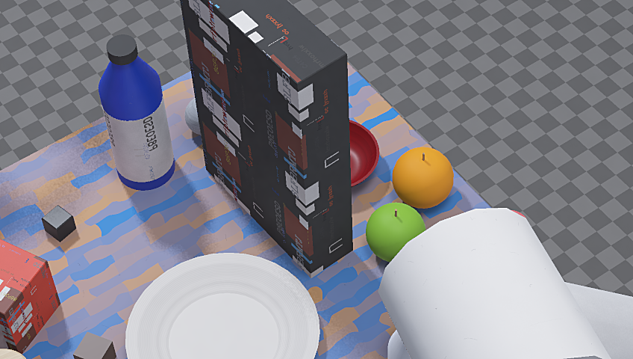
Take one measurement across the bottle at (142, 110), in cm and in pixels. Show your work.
Actual span: about 6.2 cm
Edges: (105, 117), (164, 106)
Span in the image = sqrt((164 - 105)^2 + (117 - 106)^2) = 60 px
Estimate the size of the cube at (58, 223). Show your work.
Actual span: about 3.1 cm
Edges: (47, 232), (70, 214)
Span in the image = sqrt((70 - 47)^2 + (232 - 214)^2) = 29 px
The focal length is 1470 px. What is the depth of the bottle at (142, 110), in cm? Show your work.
Depth = focal length * actual span / span in the image = 1470 * 6.2 / 60 = 151.9 cm
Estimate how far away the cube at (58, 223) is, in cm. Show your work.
Depth = focal length * actual span / span in the image = 1470 * 3.1 / 29 = 157.1 cm
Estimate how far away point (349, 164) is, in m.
1.423
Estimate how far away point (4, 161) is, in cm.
250.4
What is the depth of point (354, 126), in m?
1.612
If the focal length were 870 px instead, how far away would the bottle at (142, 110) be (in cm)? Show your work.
Depth = focal length * actual span / span in the image = 870 * 6.2 / 60 = 89.9 cm
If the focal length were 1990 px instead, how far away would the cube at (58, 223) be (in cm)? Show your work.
Depth = focal length * actual span / span in the image = 1990 * 3.1 / 29 = 212.7 cm
